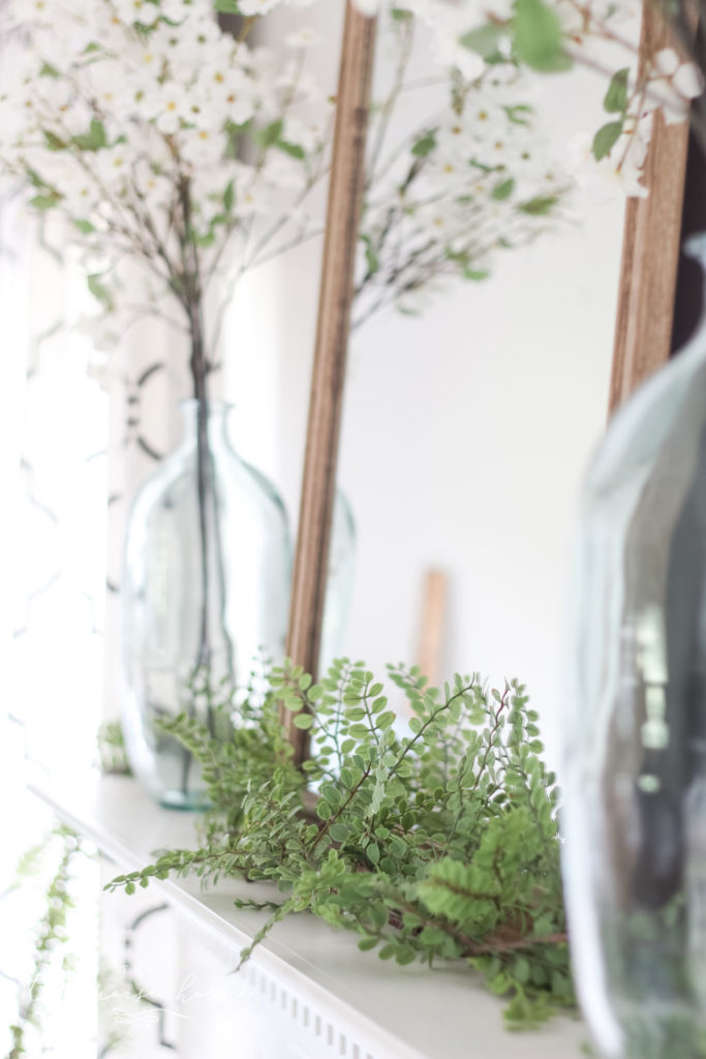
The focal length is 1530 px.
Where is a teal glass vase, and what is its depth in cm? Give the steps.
Position in the image: (197, 599)
Endpoints: (166, 805), (226, 407)
Apparent size = √((226 − 166)² + (805 − 407)²) = 402 px
Physical size ≈ 46.1 cm
Depth = focal length × physical size / apparent size = 1530 × 46.1 / 402 = 175.5 cm
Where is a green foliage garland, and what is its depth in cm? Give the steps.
Position in the image: (394, 824)
Endpoints: (165, 722), (562, 903)
Apparent size = √((562 − 165)² + (903 − 722)²) = 436 px
Physical size ≈ 36.2 cm
Depth = focal length × physical size / apparent size = 1530 × 36.2 / 436 = 127.0 cm
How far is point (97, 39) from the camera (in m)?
1.67
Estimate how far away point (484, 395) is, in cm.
143.6
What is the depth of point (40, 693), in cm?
213.7
